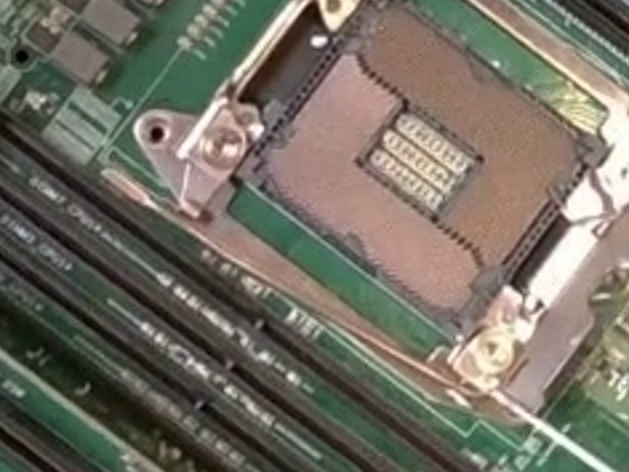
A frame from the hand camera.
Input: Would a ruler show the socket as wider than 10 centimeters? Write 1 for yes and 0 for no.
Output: 0
